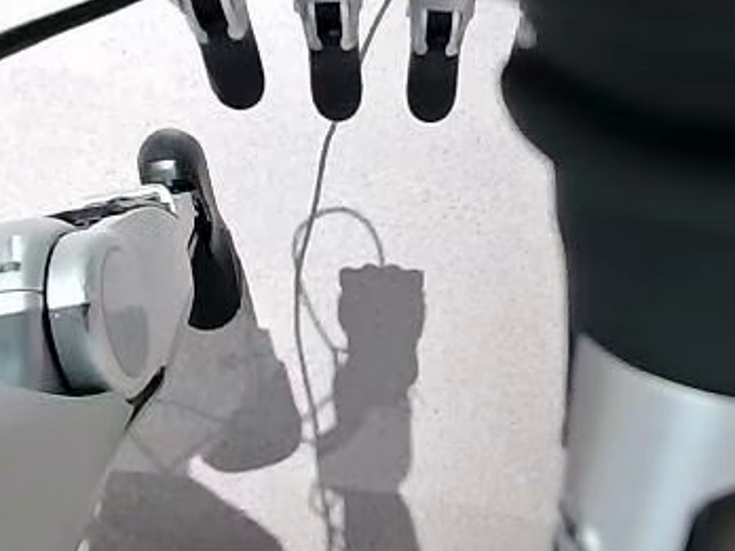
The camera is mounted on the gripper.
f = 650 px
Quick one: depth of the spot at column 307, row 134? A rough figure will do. 62 centimetres
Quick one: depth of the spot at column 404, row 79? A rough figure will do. 63 centimetres
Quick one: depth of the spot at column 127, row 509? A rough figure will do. 69 centimetres
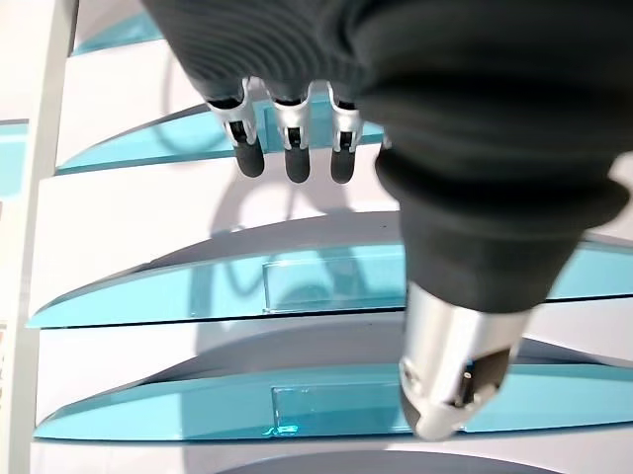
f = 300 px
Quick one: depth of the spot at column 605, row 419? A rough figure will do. 12 centimetres
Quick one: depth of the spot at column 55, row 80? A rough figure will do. 22 centimetres
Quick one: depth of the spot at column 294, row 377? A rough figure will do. 13 centimetres
